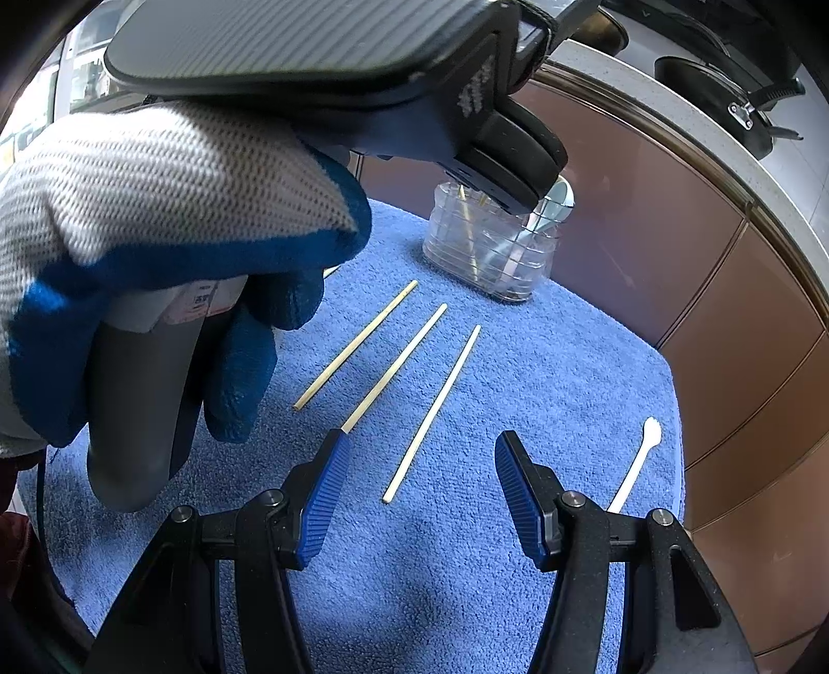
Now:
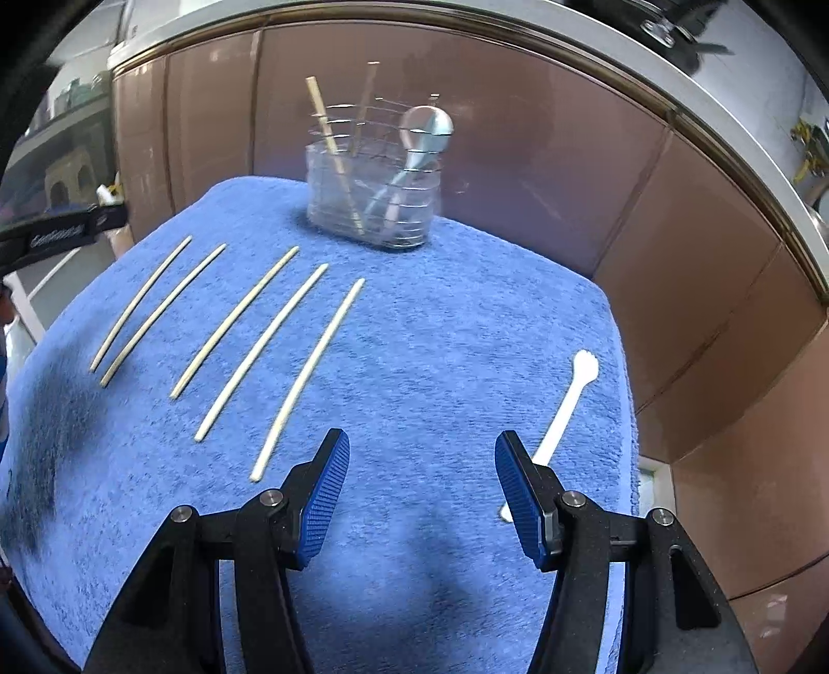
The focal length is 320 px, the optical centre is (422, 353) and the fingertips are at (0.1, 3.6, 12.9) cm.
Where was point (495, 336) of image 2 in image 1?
[586, 396]
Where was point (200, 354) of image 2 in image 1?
[327, 370]
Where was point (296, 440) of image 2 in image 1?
[425, 469]
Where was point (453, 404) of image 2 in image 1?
[554, 452]
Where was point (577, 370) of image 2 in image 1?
[646, 435]
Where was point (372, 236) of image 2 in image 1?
[485, 285]
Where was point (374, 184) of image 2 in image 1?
[497, 237]
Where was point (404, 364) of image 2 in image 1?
[517, 412]
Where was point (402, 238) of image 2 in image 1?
[513, 292]
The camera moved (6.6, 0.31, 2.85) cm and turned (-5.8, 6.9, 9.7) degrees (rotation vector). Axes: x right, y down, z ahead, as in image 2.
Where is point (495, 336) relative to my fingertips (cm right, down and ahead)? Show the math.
Same point in image 1: (586, 396)
Lens distortion: too large to triangulate
Depth by eye ≈ 28.0 cm
Right of the camera ≈ 6.5 cm
Down from the camera ≈ -1.6 cm
Offset = (right, down, depth) - fingertips = (6.5, -1.6, 28.0) - (0.1, 3.6, 12.9) = (6.4, -5.2, 15.1) cm
Between the fingers? no
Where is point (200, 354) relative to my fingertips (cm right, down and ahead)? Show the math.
Same point in image 1: (327, 370)
Lens distortion: too large to triangulate
Depth by eye ≈ 19.3 cm
Right of the camera ≈ -16.2 cm
Down from the camera ≈ 0.0 cm
Offset = (right, down, depth) - fingertips = (-16.2, 0.0, 19.3) - (0.1, 3.6, 12.9) = (-16.3, -3.6, 6.4) cm
Between the fingers? no
